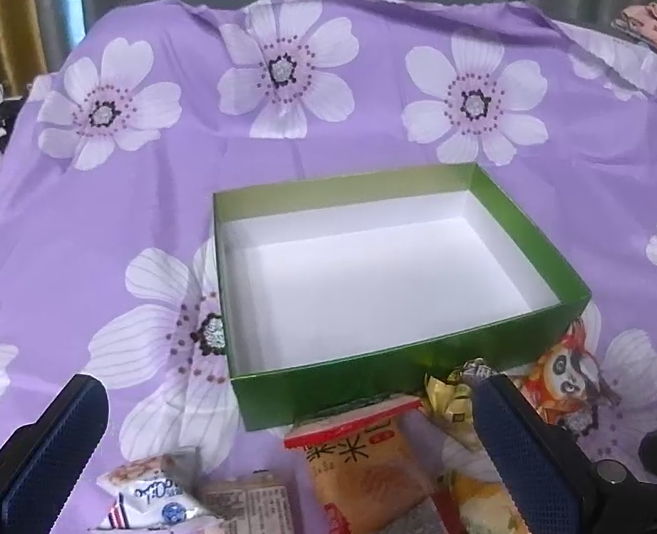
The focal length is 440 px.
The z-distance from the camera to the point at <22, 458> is 6 centimetres.
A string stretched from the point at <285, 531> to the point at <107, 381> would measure 18 centimetres.
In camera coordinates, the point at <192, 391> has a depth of 31 centimetres.
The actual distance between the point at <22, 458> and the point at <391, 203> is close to 40 centimetres.
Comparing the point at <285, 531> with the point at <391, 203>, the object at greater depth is the point at <391, 203>.
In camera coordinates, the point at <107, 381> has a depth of 31 centimetres.
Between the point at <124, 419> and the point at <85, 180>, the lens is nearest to the point at <124, 419>.
